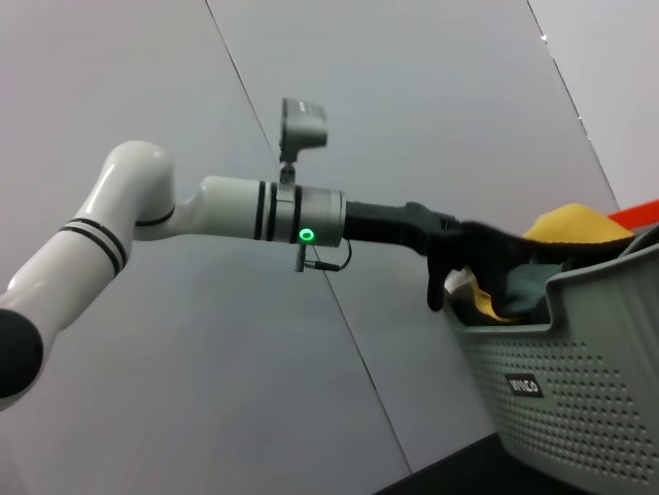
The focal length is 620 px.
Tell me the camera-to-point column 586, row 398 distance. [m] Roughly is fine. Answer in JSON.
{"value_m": 0.49}
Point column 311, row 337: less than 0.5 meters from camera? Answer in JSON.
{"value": false}
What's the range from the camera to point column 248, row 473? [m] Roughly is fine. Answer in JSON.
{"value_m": 0.68}
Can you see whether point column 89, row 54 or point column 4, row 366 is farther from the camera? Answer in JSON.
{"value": "point column 89, row 54"}
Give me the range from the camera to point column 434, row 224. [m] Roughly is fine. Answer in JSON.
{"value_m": 0.57}
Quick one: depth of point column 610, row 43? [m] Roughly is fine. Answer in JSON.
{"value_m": 0.75}
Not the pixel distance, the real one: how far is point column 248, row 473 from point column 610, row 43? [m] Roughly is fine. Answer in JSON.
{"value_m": 0.65}
